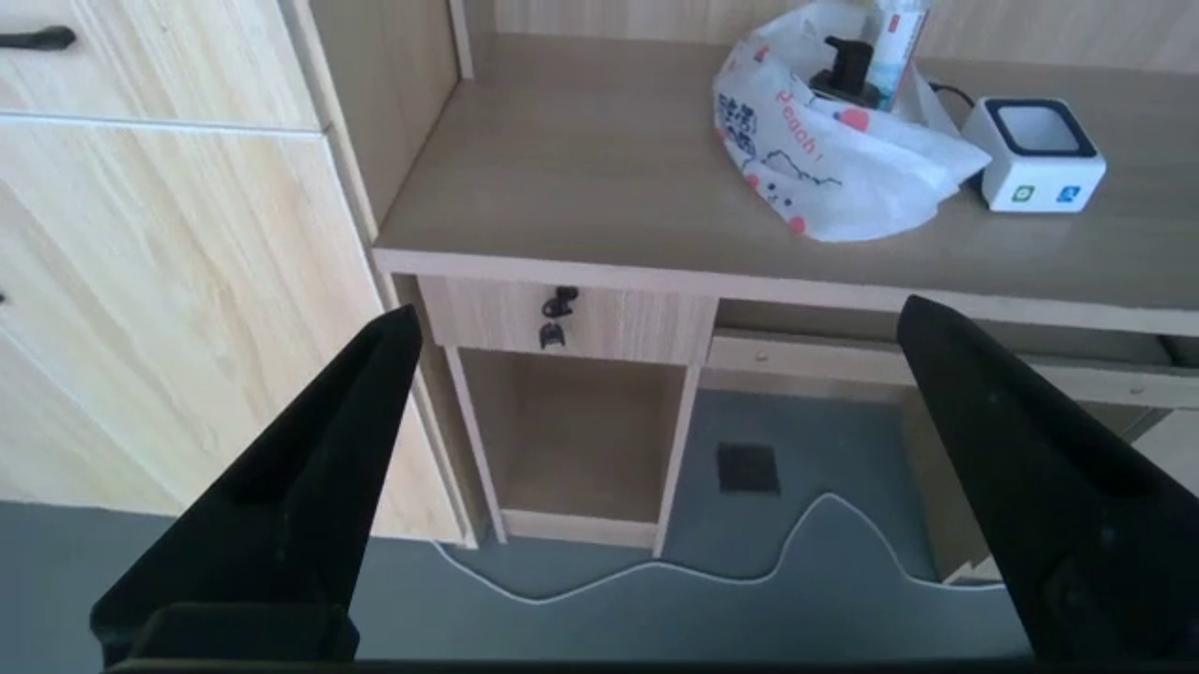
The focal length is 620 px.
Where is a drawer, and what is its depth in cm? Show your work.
Pixel: (639, 326)
Endpoints: (427, 309), (711, 331)
Span in the image = √((711 - 427)² + (331 - 309)²) = 285 px
Real span ≈ 26.4 cm
Depth = focal length · real span / span in the image = 620 · 26.4 / 285 = 57.4 cm
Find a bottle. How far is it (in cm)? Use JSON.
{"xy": [892, 29], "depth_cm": 53.9}
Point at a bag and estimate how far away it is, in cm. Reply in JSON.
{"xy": [851, 169], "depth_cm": 50.0}
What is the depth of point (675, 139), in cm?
62.0
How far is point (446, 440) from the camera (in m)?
0.76
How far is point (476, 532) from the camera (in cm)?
92.8
